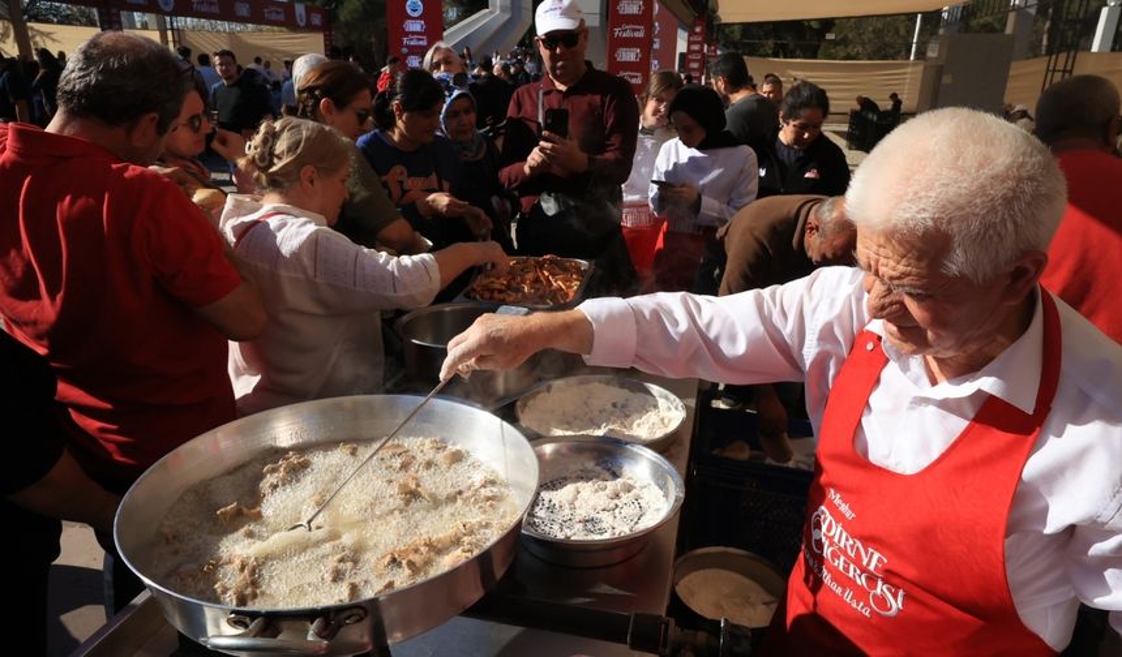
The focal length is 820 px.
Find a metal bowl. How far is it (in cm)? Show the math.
Pixel: (612, 382)
Edge pixels: (518, 402), (685, 412)
Apparent size = √((685 - 518)² + (412 - 402)²) = 167 px
True size ≈ 39.3 cm
Depth = focal length × true size / apparent size = 820 × 39.3 / 167 = 193.0 cm
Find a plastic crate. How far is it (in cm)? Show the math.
Pixel: (742, 492)
Edge pixels: (698, 395), (784, 572)
Apparent size = √((784 - 698)² + (572 - 395)²) = 197 px
True size ≈ 49.3 cm
Depth = focal length × true size / apparent size = 820 × 49.3 / 197 = 205.2 cm
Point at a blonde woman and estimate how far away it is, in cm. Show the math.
Pixel: (320, 271)
Edge pixels: (302, 120), (333, 394)
Apparent size = √((333 - 302)² + (394 - 120)²) = 276 px
True size ≈ 61.2 cm
Depth = focal length × true size / apparent size = 820 × 61.2 / 276 = 181.8 cm
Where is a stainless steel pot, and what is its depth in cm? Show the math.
Pixel: (480, 383)
Edge pixels: (394, 329), (566, 372)
Apparent size = √((566 - 394)² + (372 - 329)²) = 177 px
True size ≈ 42.1 cm
Depth = focal length × true size / apparent size = 820 × 42.1 / 177 = 195.0 cm
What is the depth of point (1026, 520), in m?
1.198
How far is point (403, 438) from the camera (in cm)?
148.1
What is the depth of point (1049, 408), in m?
1.196
